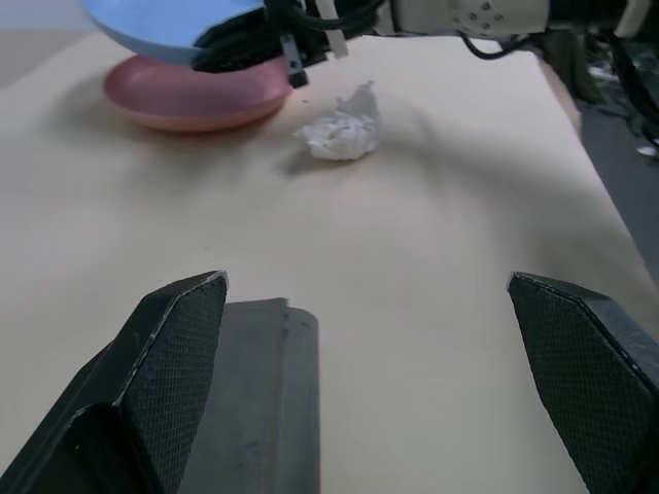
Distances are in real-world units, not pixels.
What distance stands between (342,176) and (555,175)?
0.167 m

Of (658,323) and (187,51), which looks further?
(187,51)

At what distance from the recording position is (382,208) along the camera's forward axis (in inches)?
11.39

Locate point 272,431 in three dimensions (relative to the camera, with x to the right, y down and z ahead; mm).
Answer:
(-22, 68, 150)

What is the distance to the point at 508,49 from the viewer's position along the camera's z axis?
13.14 inches

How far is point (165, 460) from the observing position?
0.211ft

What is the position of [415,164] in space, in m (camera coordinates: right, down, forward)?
(0.068, -0.070, 0.328)

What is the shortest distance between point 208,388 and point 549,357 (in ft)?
0.236

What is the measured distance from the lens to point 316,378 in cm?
19.3

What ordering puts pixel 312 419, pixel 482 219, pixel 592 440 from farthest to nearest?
pixel 482 219 > pixel 312 419 > pixel 592 440

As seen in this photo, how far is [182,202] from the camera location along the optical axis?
0.302 m

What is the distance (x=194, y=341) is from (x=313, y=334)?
12.8cm

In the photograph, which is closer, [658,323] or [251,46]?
[658,323]

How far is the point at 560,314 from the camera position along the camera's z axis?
79 millimetres

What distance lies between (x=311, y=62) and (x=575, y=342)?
29.6cm

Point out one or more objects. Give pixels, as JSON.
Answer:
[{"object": "pink plate", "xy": [195, 96]}]

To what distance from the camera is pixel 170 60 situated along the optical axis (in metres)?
0.310

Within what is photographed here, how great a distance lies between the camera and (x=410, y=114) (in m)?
0.385
